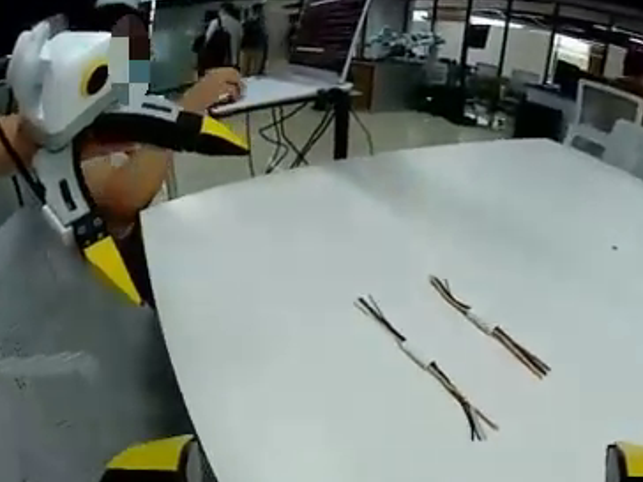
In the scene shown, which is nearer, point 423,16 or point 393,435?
point 393,435

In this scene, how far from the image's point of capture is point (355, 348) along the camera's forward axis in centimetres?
30.8

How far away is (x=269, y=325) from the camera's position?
336mm

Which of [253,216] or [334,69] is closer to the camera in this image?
[253,216]

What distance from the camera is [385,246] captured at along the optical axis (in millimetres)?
452

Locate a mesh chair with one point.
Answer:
[11, 436]

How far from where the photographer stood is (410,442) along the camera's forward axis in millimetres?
224

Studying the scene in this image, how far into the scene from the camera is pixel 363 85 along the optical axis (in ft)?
13.766

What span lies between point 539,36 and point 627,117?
8.286ft

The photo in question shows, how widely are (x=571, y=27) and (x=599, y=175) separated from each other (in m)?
3.824

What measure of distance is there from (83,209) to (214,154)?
129 millimetres

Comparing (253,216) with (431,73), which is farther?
(431,73)

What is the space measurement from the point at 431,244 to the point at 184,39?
493.5cm

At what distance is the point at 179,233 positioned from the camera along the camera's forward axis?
50.1 centimetres

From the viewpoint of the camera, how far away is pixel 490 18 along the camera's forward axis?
12.196 feet

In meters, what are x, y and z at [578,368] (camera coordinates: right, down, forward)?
(0.227, 0.111, 0.262)

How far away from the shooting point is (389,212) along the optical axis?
0.531 meters

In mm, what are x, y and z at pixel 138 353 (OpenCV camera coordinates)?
(-175, 97, 307)
